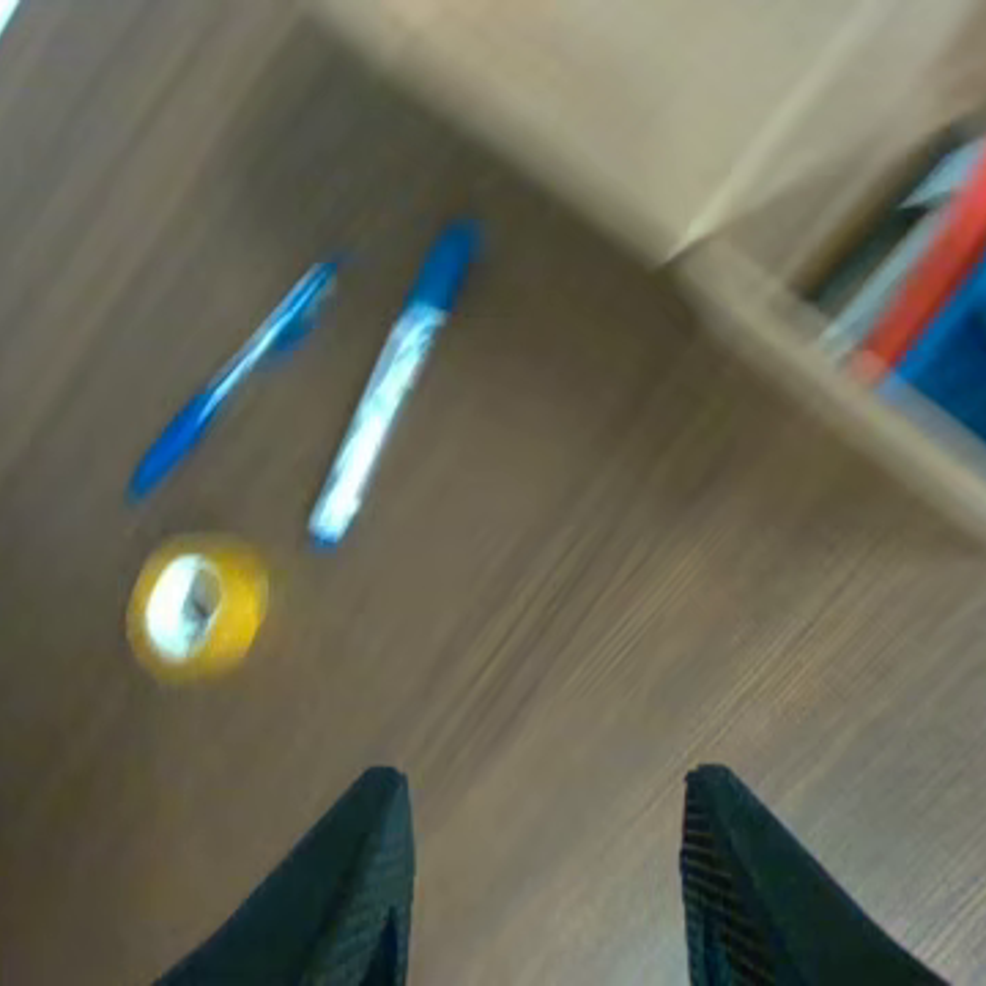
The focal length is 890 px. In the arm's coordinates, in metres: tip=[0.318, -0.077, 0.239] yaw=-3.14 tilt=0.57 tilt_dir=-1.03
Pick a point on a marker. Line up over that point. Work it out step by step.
Marker: at (456, 247)
Where the gripper would land: (762, 608)
Gap right in the image: about -0.120 m
Gap up in the image: about 0.141 m
Image right, in the arm's axes = (cos(yaw), sin(yaw)) = (cos(-3.14), sin(-3.14)) = (-1.000, -0.002)
Image up, in the arm's axes = (-sin(yaw), cos(yaw)) = (0.002, -1.000)
Move = gap right * image right + gap up * image up = -0.120 * (-1.000, -0.002) + 0.141 * (0.002, -1.000) = (0.120, -0.141) m
Target = tip + move = (0.318, -0.077) + (0.120, -0.141) = (0.438, -0.218) m
Length of the move = sqrt(0.120^2 + (-0.141)^2) = 0.185 m
Lined up to begin with (within 0.02 m)? 0.185 >= 0.02, so no
